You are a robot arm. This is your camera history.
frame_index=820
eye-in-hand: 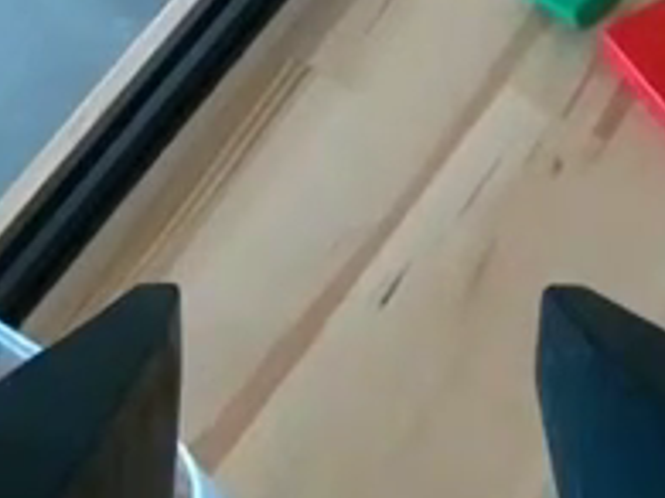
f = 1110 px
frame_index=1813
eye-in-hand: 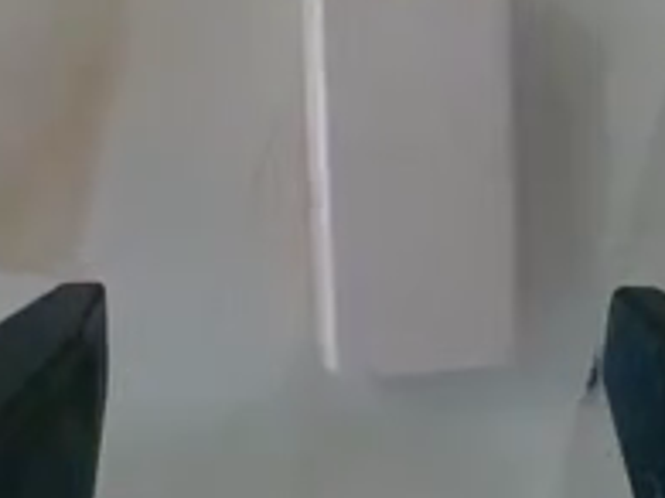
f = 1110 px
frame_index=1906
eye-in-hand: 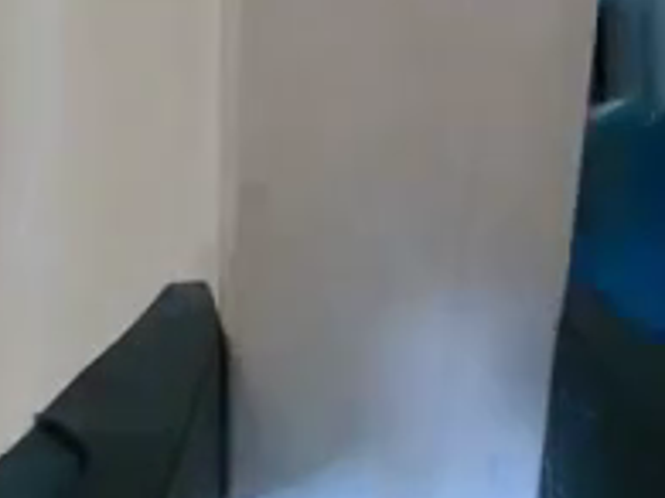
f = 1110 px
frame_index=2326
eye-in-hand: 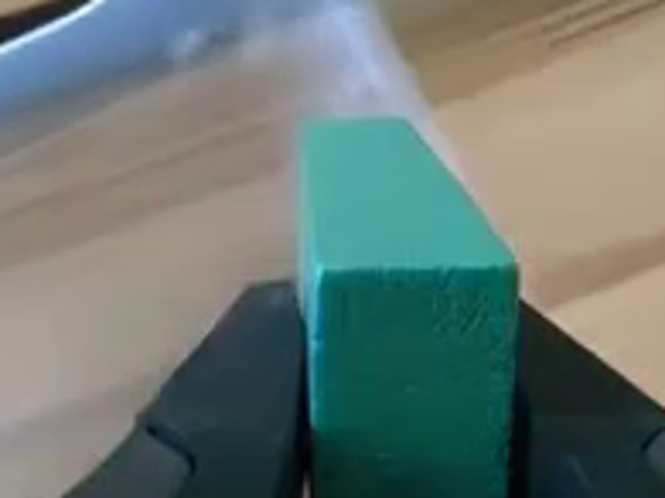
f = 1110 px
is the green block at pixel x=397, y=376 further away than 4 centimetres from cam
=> yes
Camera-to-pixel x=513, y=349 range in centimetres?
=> 8.2 centimetres
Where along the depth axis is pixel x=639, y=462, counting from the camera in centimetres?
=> 7.3 centimetres
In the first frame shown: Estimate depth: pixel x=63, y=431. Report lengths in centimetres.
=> 7.4 centimetres
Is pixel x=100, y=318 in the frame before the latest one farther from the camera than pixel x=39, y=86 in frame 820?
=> no
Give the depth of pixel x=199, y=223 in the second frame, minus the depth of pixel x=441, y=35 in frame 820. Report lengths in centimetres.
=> -23.3 centimetres
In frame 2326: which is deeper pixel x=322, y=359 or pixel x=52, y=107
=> pixel x=52, y=107
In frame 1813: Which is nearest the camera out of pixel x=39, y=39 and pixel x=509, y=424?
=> pixel x=39, y=39
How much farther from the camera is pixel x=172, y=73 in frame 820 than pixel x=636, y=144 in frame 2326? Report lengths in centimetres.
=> 12.7 centimetres
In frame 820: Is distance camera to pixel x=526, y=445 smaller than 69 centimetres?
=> yes
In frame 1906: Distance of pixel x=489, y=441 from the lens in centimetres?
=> 10.5 centimetres
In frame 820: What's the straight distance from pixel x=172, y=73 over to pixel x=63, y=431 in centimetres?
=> 36.6 centimetres
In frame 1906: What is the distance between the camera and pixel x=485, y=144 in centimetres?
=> 9.6 centimetres
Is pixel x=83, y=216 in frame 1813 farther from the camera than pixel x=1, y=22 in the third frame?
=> no
